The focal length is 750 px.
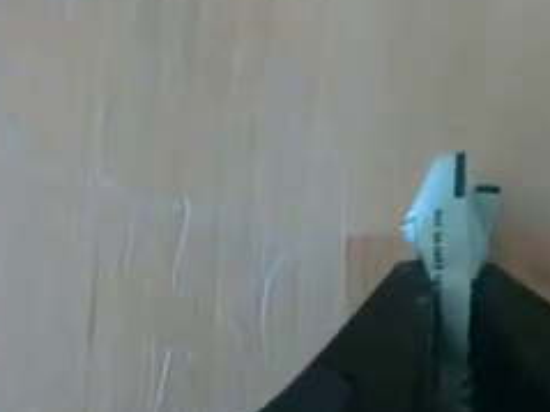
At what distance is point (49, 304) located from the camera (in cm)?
12.8

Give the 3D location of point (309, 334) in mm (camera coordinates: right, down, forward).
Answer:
(6, 20, 117)

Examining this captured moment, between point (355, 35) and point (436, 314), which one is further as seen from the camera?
point (355, 35)

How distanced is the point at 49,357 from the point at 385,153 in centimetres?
6.3

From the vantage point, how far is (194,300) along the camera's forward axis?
0.401 ft

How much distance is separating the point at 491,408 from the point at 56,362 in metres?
0.07

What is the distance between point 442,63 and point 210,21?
0.04 meters

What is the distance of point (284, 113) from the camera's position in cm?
12.3

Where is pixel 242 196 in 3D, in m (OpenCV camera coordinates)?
(-0.005, -0.002, 0.123)

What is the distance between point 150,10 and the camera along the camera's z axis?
5.19 inches

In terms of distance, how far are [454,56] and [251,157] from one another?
3.7 centimetres

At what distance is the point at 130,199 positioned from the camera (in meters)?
0.13

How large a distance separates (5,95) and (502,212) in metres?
0.09

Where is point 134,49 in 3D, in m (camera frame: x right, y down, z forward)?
(-0.024, -0.027, 0.131)

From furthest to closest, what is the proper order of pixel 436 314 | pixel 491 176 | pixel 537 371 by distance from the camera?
1. pixel 491 176
2. pixel 436 314
3. pixel 537 371

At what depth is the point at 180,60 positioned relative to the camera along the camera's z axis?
129 mm

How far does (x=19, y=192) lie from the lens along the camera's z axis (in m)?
0.13

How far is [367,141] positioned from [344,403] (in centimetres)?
6.1

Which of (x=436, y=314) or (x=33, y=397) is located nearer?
(x=436, y=314)

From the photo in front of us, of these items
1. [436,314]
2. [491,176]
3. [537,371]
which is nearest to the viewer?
[537,371]

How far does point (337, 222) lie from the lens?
11.9 cm

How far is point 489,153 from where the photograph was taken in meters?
0.12
